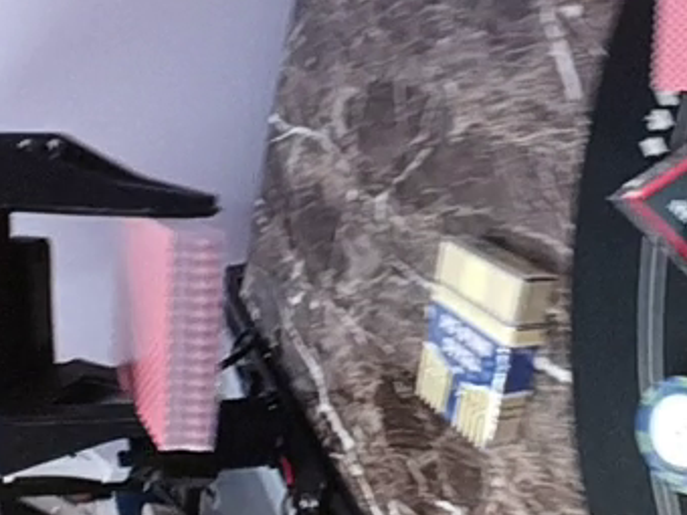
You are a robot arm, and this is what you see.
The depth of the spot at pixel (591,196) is 0.280 m.
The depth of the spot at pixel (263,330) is 0.655 m.
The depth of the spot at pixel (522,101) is 0.323 m.
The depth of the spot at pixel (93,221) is 0.680 m.
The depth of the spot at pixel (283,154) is 0.607 m.
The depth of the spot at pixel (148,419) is 0.203 m.
